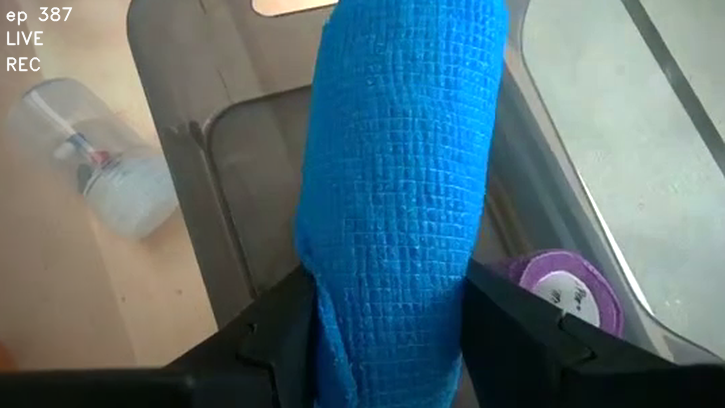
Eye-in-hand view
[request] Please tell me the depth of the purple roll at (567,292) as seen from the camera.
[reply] 0.155 m
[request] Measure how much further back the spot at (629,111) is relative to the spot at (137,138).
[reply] 1.200 m
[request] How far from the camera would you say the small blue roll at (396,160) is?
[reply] 0.092 m
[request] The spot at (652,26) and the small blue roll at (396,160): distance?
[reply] 1.790 m
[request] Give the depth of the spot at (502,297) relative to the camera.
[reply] 0.083 m
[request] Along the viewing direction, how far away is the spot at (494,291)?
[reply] 0.086 m
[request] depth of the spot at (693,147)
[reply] 1.384 m
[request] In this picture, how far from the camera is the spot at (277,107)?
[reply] 0.208 m
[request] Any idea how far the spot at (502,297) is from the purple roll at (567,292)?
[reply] 0.087 m
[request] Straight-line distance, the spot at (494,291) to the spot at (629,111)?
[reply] 1.547 m
